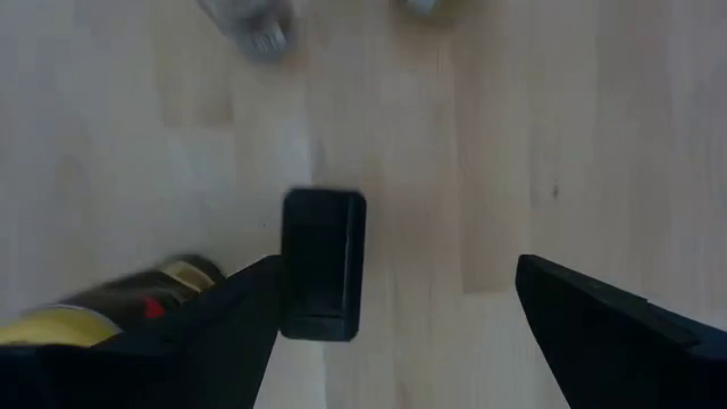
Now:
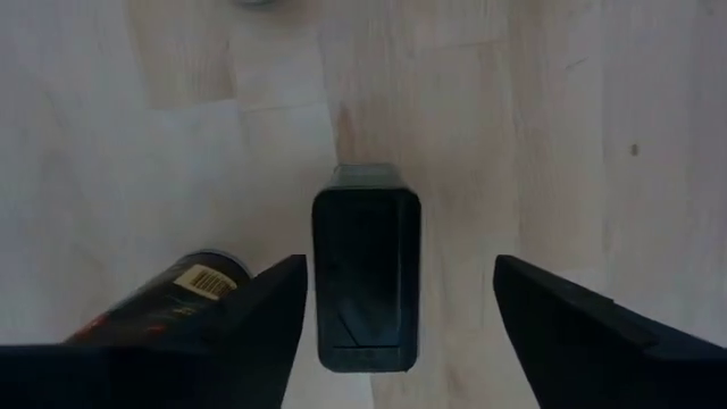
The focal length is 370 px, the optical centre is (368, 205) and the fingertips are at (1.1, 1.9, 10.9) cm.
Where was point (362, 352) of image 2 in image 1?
[313, 321]
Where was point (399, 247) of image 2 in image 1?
[346, 234]
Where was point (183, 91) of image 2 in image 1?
[191, 116]
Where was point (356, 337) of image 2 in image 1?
[309, 308]
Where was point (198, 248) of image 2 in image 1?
[185, 250]
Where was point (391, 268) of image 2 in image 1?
[340, 250]
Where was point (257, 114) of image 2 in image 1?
[249, 141]
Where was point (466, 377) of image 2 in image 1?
[411, 382]
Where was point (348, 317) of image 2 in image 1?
[303, 292]
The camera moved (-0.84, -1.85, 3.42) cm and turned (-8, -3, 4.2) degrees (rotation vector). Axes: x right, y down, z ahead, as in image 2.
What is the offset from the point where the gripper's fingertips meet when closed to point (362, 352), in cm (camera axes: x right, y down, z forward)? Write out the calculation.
Same point in image 1: (313, 321)
Lens distortion: small
With the camera's turn undone = (313, 321) rotated by (8, 3, -4.2) degrees = (341, 269)
Parallax in y = 269 - 352 = -83 px
Pixels from centre = 269 - 205 = 64 px
Depth = (focal length * move down - pixels from centre * move ahead) / parallax = (370 * (-1.85) - 64 * 3.42) / (-83) = (-684.5 - 218.88) / (-83) = -903.38 / (-83) = 10.9 cm
Right of the camera = (x - centre x) * depth / focal length = (362 - 368) * 10.9 / 370 = -0.2 cm
Down from the camera = (y - centre y) * depth / focal length = (352 - 205) * 10.9 / 370 = 4.3 cm
From the fingertips = (right, down, depth) - fingertips = (-0.2, 4.3, 10.9) - (1.1, 1.9, 10.9) = (-1.3, 2.4, 0.0) cm
Would the fingertips close on that exact spot? no
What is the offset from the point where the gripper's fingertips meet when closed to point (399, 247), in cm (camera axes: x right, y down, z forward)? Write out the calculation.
Same point in image 1: (346, 234)
Lens distortion: small
With the camera's turn undone = (346, 234) rotated by (8, 3, -4.2) degrees = (366, 183)
Parallax in y = 183 - 247 = -64 px
Pixels from centre = 183 - 205 = -22 px
Depth = (focal length * move down - pixels from centre * move ahead) / parallax = (370 * (-1.85) - (-22) * 3.42) / (-64) = (-684.5 - (-75.24)) / (-64) = -609.26 / (-64) = 9.5 cm
Right of the camera = (x - centre x) * depth / focal length = (399 - 368) * 9.5 / 370 = 0.8 cm
Down from the camera = (y - centre y) * depth / focal length = (247 - 205) * 9.5 / 370 = 1.1 cm
From the fingertips = (right, down, depth) - fingertips = (0.8, 1.1, 9.5) - (1.1, 1.9, 10.9) = (-0.3, -0.8, -1.4) cm
Would the fingertips close on that exact spot? maybe
